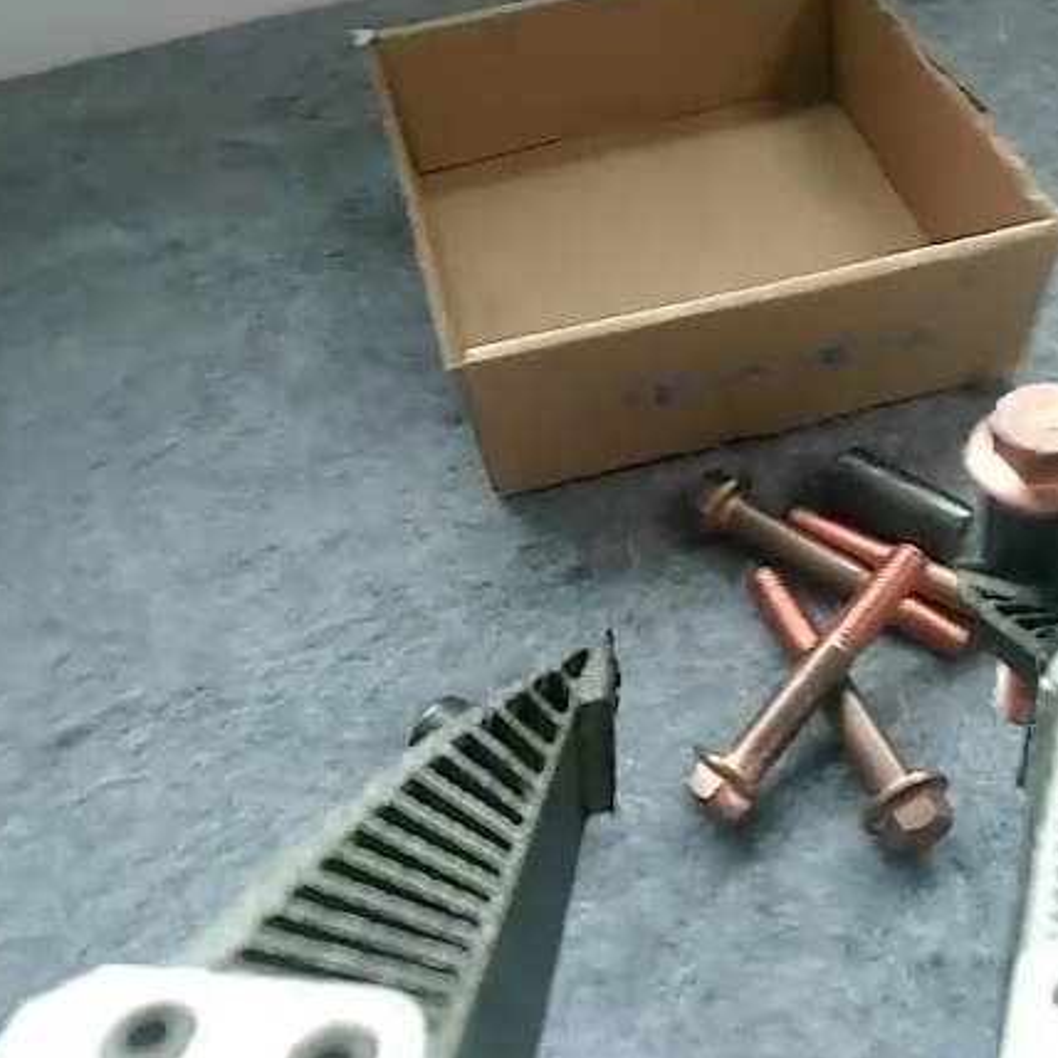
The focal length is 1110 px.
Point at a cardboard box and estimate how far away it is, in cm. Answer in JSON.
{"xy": [715, 211], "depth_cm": 35.8}
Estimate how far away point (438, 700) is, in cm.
26.1
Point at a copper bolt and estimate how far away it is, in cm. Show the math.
Pixel: (725, 774)
Edge pixels: (710, 804), (900, 548)
Size in the image = √((900 - 710)² + (804 - 548)²) = 319 px
True size ≈ 7.1 cm
Depth = focal length · true size / size in the image = 1110 · 7.1 / 319 = 24.7 cm
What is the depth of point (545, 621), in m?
0.273
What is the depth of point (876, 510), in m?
0.275
